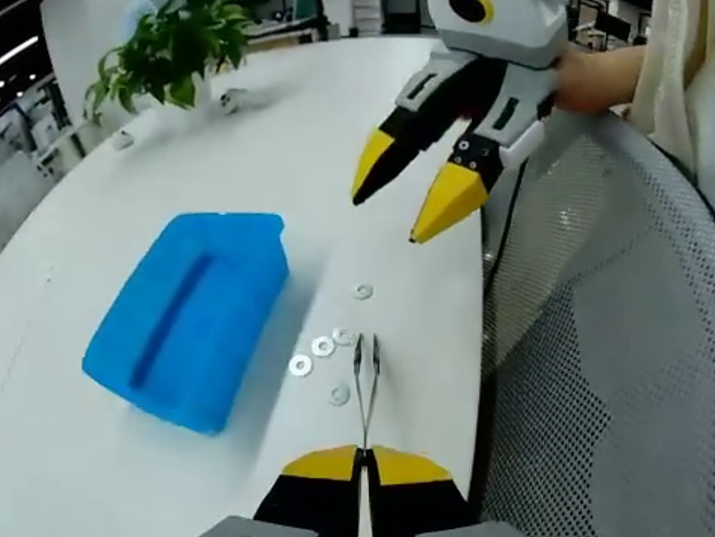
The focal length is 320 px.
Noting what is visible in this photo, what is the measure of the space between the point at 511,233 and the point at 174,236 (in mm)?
315

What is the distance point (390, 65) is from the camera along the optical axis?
0.786 metres

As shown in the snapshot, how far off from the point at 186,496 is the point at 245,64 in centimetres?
153.2

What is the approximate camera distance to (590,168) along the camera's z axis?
0.655ft

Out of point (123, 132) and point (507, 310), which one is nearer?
point (507, 310)

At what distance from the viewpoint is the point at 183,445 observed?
176 mm

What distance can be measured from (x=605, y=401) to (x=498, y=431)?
0.083 m

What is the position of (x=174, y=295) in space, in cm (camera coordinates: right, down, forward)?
(-16.7, 2.2, 25.7)

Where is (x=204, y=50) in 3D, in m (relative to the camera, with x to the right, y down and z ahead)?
(-0.301, -0.434, 0.469)

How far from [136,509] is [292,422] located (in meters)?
0.147

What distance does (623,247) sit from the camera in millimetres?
165

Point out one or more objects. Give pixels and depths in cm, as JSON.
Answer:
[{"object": "table", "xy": [171, 170], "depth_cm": 46.6}, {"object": "washers", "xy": [324, 345], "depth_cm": 22.2}]

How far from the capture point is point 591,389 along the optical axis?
164 mm

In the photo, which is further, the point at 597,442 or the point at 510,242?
the point at 510,242

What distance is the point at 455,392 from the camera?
18.8 cm

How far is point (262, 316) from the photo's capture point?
0.233 m

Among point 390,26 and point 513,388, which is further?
point 390,26

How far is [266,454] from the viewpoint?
0.564 ft
